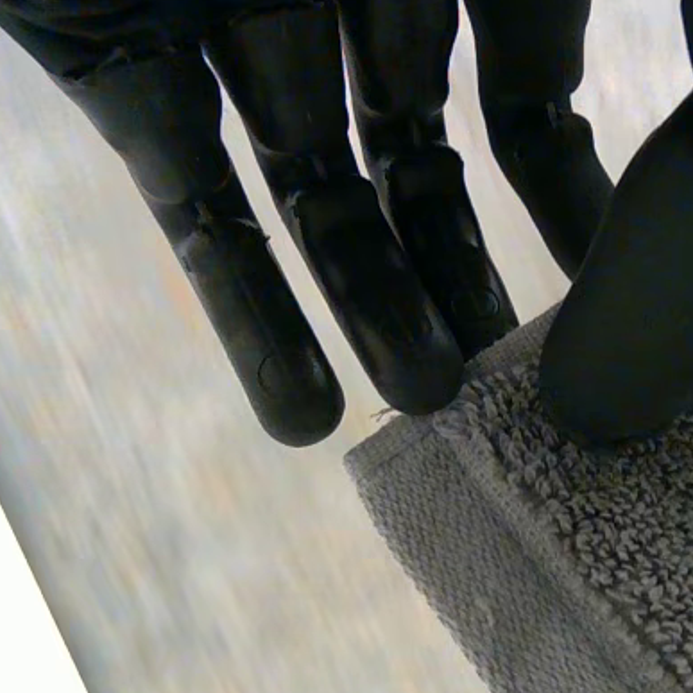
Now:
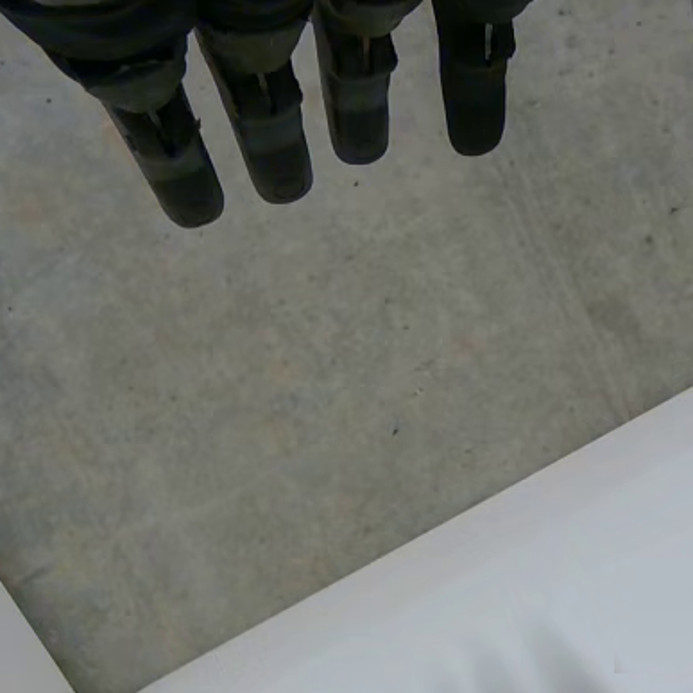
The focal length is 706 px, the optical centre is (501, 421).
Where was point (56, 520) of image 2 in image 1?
out of view
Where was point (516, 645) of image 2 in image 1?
out of view
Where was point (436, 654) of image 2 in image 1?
out of view
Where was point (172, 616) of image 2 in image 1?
out of view
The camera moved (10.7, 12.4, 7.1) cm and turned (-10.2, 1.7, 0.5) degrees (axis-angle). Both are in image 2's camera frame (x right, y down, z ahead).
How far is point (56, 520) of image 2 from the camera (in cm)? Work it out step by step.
In image 1: out of view, so can't triangulate
Depth by eye ≈ 61.4 cm
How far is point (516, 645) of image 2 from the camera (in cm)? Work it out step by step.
In image 1: out of view, so can't triangulate
Depth by eye ≈ 36.8 cm
